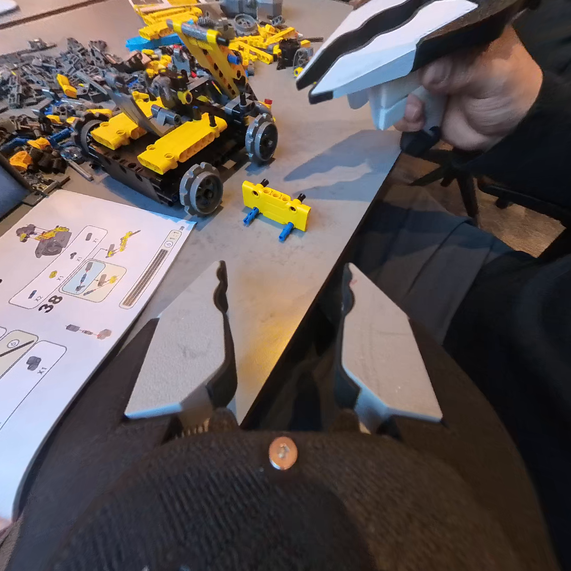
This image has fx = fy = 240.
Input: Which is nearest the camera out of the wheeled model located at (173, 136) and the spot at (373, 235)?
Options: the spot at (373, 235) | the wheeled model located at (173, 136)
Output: the wheeled model located at (173, 136)
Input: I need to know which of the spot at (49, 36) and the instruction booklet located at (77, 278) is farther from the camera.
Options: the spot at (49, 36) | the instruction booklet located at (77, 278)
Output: the spot at (49, 36)
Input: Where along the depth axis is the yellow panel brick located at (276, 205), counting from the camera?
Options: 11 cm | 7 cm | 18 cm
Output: 18 cm
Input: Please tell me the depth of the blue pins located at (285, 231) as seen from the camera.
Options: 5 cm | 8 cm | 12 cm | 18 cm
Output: 18 cm
